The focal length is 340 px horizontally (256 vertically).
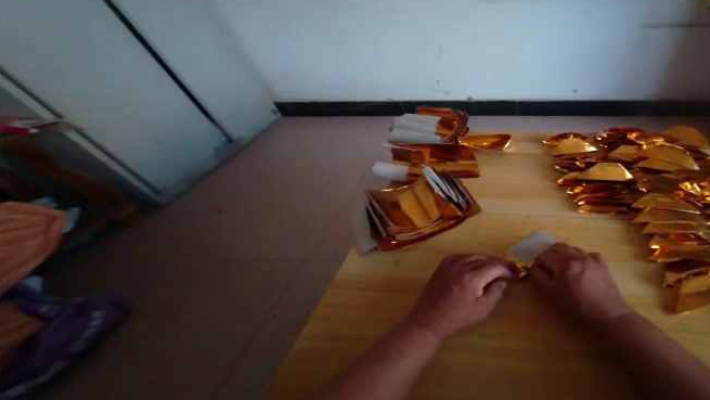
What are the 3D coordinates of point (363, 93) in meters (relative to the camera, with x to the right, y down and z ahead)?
(0.012, -0.689, 1.727)

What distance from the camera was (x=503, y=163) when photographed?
59.8 centimetres

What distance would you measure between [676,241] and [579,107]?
1509mm

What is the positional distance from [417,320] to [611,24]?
5.289 feet

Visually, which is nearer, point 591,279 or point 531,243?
point 591,279

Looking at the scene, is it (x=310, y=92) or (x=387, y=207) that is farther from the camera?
(x=310, y=92)

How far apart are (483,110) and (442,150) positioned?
120.9 centimetres

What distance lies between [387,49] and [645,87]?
1.269m

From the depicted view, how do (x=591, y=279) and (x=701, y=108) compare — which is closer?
(x=591, y=279)

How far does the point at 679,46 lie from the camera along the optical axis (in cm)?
96.3

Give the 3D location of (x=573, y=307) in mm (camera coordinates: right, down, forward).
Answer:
(211, 150, 327)

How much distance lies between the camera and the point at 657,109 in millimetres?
1276

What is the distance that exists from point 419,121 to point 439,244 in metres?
0.296

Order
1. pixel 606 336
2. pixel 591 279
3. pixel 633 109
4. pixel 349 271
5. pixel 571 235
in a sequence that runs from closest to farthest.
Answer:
pixel 606 336, pixel 591 279, pixel 571 235, pixel 349 271, pixel 633 109

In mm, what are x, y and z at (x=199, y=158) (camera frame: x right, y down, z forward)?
(-628, -260, 1820)

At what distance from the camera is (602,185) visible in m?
0.472

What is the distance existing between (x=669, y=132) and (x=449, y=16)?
1.222 m

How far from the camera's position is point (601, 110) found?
1.466 m

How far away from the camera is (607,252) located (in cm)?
39.2

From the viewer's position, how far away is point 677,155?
0.428 metres

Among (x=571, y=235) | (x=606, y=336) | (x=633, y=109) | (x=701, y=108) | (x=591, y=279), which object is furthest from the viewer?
(x=633, y=109)

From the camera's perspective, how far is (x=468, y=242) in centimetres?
48.8

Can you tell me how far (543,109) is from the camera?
1556mm
